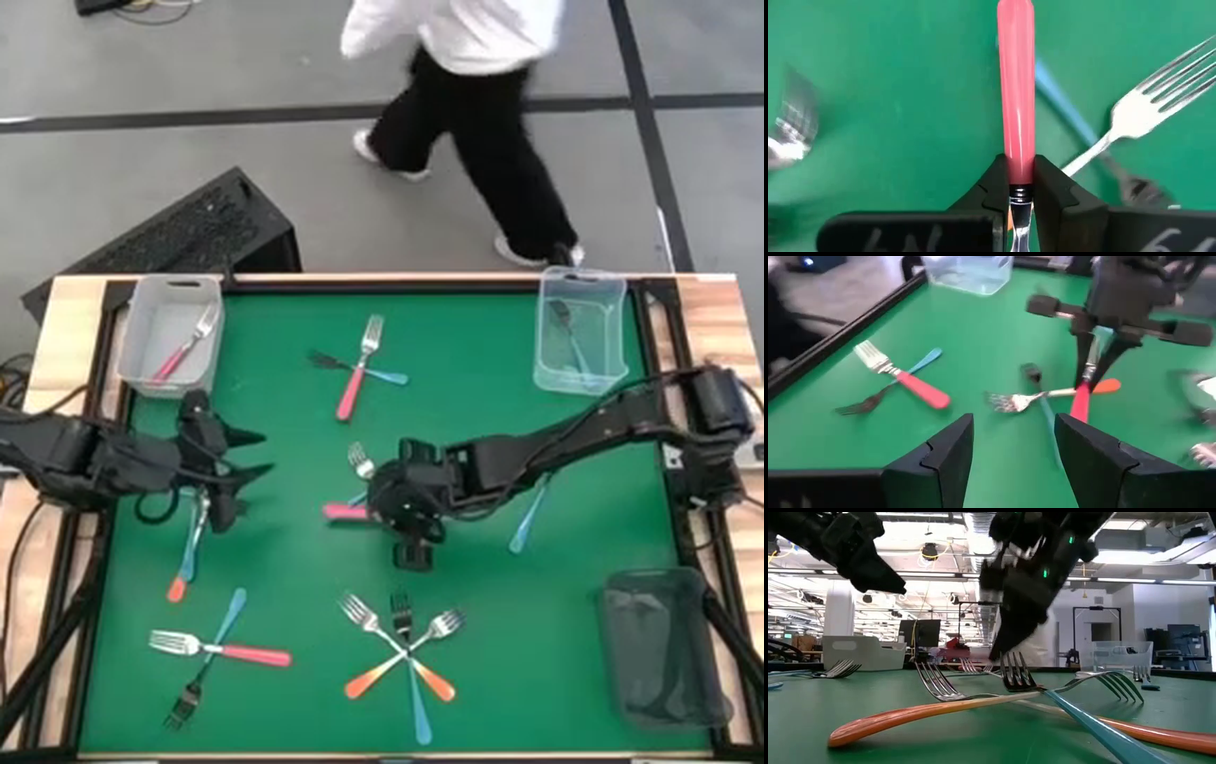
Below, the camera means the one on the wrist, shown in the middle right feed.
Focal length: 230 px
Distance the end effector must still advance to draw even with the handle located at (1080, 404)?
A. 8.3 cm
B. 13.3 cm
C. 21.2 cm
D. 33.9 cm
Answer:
B
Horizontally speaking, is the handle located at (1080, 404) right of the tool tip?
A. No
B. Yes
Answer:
B
